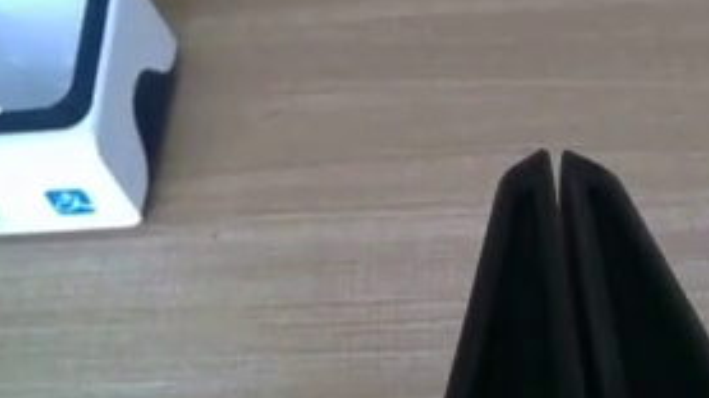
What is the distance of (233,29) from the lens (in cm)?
46.6

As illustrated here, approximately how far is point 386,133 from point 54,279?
0.537 ft

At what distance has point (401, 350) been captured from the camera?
0.345m

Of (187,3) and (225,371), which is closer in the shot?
(225,371)

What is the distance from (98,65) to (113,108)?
0.75 inches

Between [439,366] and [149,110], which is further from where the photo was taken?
[149,110]

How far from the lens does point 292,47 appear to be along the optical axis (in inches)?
17.77

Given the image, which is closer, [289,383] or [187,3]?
[289,383]

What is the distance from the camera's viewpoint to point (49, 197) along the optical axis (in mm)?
384

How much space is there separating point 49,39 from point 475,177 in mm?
197

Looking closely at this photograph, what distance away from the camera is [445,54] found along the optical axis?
1.414 ft

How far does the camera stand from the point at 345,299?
0.362 meters

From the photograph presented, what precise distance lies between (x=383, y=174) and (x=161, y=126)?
11.5cm

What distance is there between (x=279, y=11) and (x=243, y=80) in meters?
0.050

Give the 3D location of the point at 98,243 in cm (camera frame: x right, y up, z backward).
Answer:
(-11.4, -2.1, -40.1)

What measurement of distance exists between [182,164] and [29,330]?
100mm

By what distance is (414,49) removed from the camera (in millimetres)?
437

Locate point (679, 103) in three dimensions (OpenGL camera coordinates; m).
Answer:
(0.159, 0.047, -0.390)

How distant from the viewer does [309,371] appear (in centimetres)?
34.7

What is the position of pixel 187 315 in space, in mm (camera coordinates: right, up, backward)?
(-70, -50, -372)

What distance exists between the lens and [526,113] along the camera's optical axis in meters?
0.401
